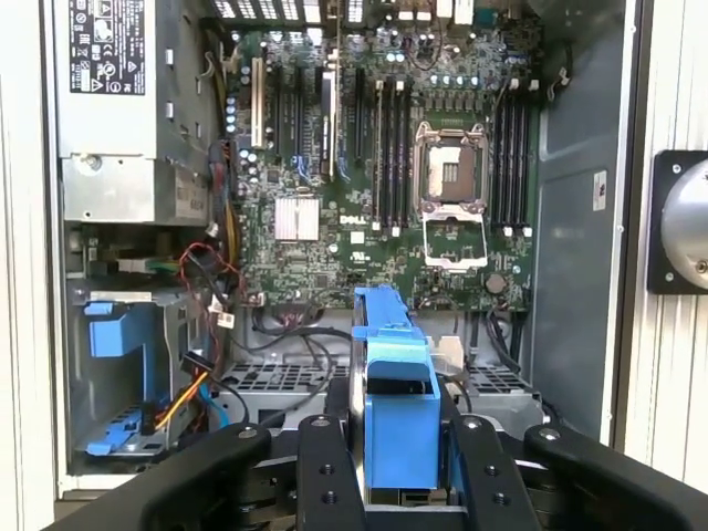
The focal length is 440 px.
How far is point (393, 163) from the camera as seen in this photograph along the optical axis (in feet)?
1.460

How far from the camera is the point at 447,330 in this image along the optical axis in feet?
1.569

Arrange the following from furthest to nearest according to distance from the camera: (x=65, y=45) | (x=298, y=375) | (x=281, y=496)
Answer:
1. (x=298, y=375)
2. (x=65, y=45)
3. (x=281, y=496)

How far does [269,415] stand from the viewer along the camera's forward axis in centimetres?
38.1

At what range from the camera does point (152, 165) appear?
0.984 ft

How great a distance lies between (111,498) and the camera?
0.269 ft

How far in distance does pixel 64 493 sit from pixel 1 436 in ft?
0.819

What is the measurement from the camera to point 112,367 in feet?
1.221

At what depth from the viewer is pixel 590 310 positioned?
347 millimetres

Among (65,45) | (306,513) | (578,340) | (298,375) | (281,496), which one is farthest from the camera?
(298,375)

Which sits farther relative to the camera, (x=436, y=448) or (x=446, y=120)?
(x=446, y=120)

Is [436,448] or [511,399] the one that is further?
[511,399]

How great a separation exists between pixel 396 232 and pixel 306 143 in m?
0.129

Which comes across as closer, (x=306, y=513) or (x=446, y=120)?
(x=306, y=513)

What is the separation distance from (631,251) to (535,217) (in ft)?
0.463

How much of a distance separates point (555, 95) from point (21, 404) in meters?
0.523

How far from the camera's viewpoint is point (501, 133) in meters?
0.447

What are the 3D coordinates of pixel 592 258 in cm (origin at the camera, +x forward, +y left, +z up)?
(35.0, -19.1, 1.0)

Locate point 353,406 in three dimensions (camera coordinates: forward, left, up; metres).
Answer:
(0.132, 0.000, -0.041)

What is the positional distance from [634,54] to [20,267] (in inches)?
18.00

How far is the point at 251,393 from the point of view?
38.3 centimetres

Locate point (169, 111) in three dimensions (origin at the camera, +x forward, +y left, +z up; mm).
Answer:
(317, 135, 117)

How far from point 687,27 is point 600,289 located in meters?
0.349
